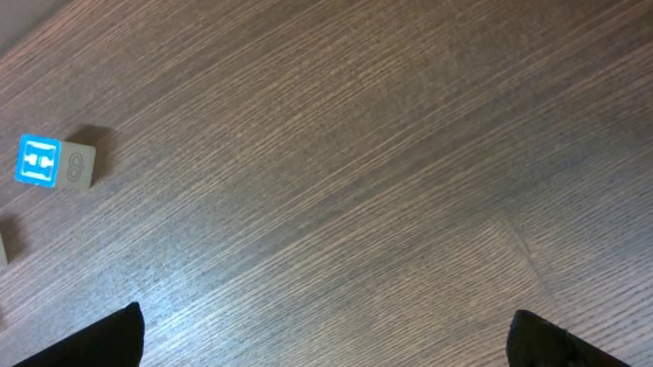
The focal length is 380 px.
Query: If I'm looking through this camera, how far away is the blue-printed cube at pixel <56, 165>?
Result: 239mm
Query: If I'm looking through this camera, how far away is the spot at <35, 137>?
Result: 240mm
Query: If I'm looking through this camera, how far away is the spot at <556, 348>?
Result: 75mm
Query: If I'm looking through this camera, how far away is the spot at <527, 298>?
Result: 218mm
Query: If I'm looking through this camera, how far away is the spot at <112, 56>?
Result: 269mm
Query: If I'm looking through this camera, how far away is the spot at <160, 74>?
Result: 262mm
